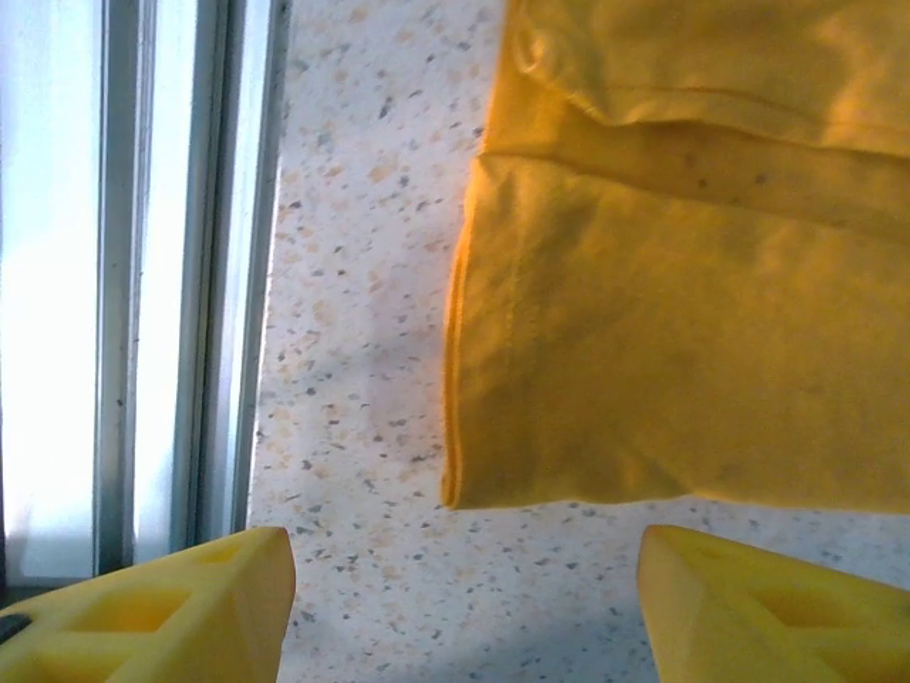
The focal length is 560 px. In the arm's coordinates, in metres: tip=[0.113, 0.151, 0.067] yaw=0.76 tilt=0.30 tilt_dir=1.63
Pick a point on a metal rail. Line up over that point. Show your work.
Metal rail: pixel (213, 214)
Where the gripper would land: (421, 427)
Offset right in the image: about -0.047 m
Offset up in the image: about 0.057 m
Image right, in the arm's axes = (cos(yaw), sin(yaw)) = (cos(0.76), sin(0.76)) = (0.725, 0.689)
Image up, in the arm's axes = (-sin(yaw), cos(yaw)) = (-0.689, 0.725)
Move = offset right * image right + offset up * image up = -0.047 * (0.725, 0.689) + 0.057 * (-0.689, 0.725) = (-0.073, 0.009) m
Target = tip + move = (0.113, 0.151) + (-0.073, 0.009) = (0.040, 0.160) m
Length of the move = sqrt((-0.073)^2 + 0.009^2) = 0.074 m
Lined up before the move (within 0.02 m)? 0.074 >= 0.02, so no
